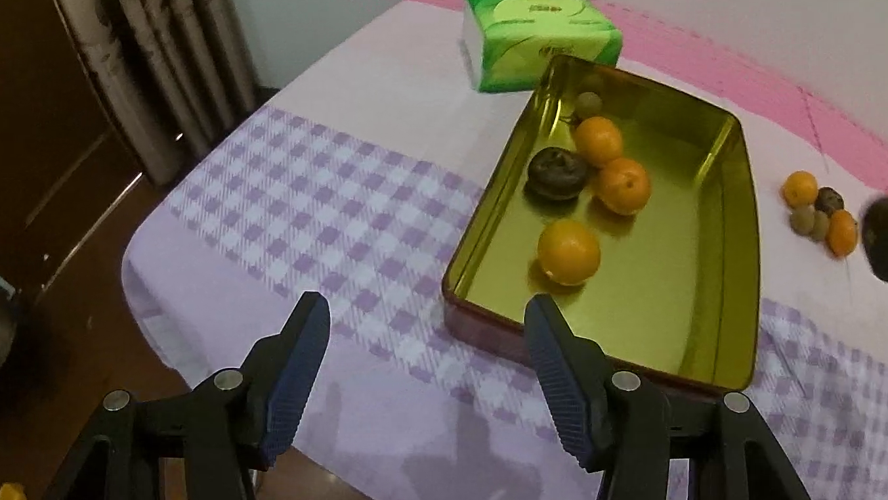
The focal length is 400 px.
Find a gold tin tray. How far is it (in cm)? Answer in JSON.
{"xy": [669, 305], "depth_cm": 22.0}
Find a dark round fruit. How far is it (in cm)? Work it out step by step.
Position in the image: (556, 172)
Edges: (528, 165), (586, 183)
Apparent size = sqrt((586 - 528)**2 + (183 - 165)**2) = 61 px
True size ~ 4.2 cm
Depth = focal length * true size / apparent size = 400 * 4.2 / 61 = 27.5 cm
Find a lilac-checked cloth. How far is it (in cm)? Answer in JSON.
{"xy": [443, 430], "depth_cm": 18.8}
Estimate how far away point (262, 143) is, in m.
0.330
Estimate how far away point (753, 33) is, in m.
0.384
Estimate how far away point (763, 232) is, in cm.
24.4
